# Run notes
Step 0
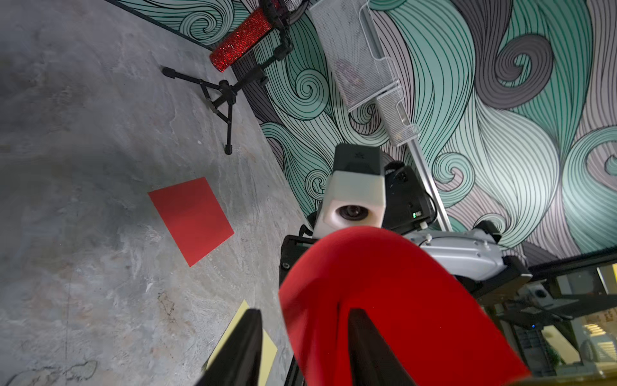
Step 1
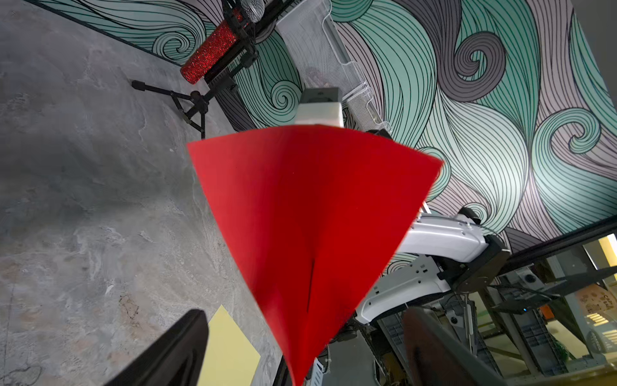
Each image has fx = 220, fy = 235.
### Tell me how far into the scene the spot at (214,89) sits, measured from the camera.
488mm

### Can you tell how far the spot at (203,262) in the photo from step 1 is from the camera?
391mm

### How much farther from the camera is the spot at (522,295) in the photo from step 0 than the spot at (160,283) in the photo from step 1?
412mm

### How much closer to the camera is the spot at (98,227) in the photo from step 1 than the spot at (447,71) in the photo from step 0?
348mm

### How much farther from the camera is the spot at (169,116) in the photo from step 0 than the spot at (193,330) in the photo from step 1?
329mm

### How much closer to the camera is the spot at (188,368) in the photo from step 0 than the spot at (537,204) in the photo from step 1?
396mm

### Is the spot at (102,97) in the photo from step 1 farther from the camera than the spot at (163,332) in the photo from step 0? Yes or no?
Yes

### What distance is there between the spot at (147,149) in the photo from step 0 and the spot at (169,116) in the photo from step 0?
95mm

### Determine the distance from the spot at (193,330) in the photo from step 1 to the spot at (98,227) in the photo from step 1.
304mm

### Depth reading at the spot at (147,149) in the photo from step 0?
341mm

